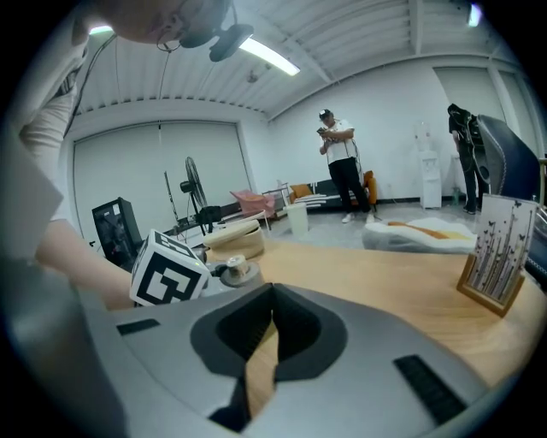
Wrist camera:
> Which object lies further away from the lens, the surface at (367, 300) or the surface at (377, 155)?
That would be the surface at (377, 155).
> I'm wondering how far the surface at (367, 300) is from the surface at (317, 199).
About 249 cm apart.
> distance from camera to the surface at (317, 199)?
Roughly 251 cm from the viewpoint.
> How much distance separates the camera from the surface at (308, 240)?
I'd estimate 157 cm.
> Work out how far the surface at (382, 204) is from the camera's viewpoint.
Maybe 223 cm.
